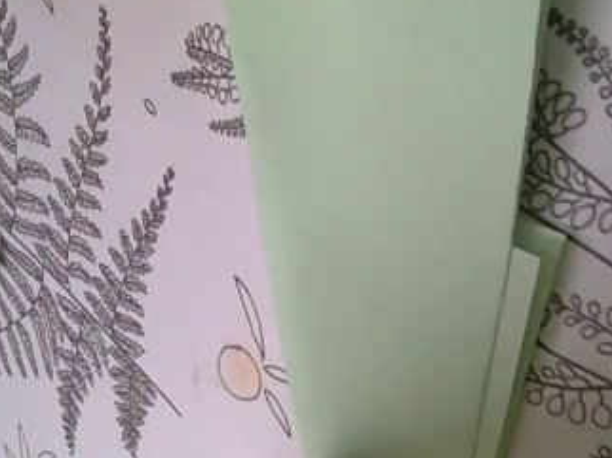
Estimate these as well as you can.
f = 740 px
### Estimate the distance that separates the surface at (x=523, y=352) and the surface at (x=284, y=248).
Around 1.3 in

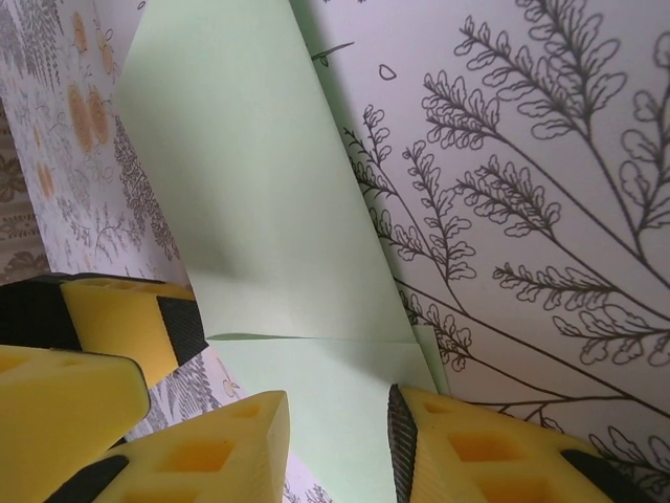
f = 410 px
### Estimate the distance that separates the surface at (x=403, y=451) and the surface at (x=152, y=342).
Around 4.5 in

